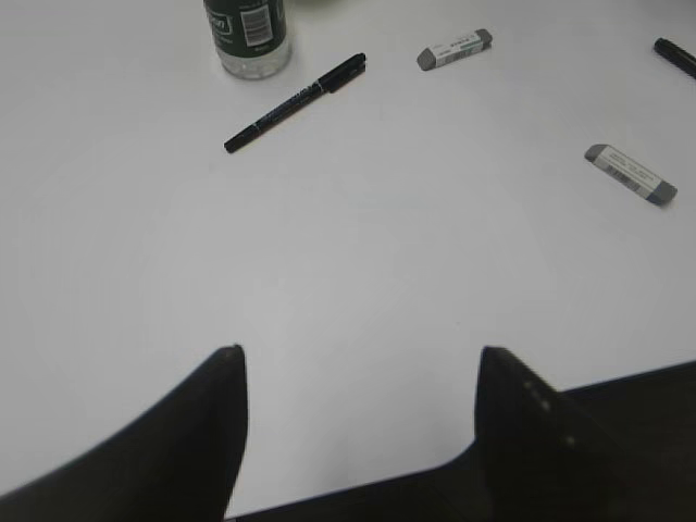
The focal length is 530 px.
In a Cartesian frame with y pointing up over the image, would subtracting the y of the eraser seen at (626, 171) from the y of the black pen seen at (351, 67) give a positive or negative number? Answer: Positive
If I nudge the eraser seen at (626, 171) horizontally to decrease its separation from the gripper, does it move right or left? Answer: Left
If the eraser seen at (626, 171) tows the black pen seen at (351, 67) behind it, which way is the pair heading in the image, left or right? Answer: Right
